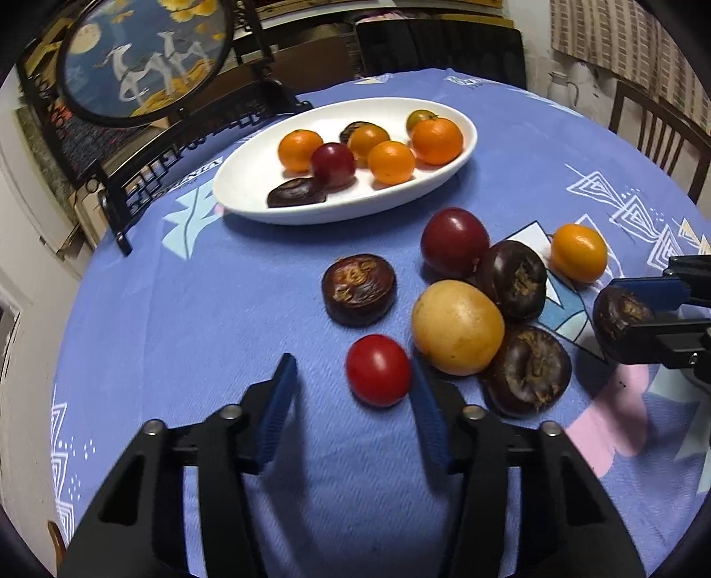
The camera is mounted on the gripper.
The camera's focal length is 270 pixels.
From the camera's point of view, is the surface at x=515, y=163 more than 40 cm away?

No

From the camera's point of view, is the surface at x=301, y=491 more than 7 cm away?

Yes

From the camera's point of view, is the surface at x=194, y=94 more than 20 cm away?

Yes

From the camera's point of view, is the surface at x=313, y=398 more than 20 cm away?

No

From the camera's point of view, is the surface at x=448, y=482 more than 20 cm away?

No

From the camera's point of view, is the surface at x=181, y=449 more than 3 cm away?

Yes

